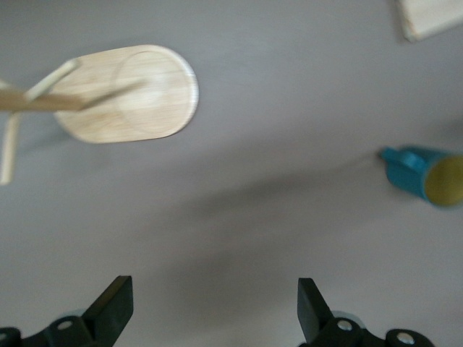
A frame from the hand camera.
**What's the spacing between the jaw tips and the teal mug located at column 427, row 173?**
Distance is 14 inches.

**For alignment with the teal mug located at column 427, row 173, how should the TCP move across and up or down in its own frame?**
Shift 11 inches to the right and 2 inches up.

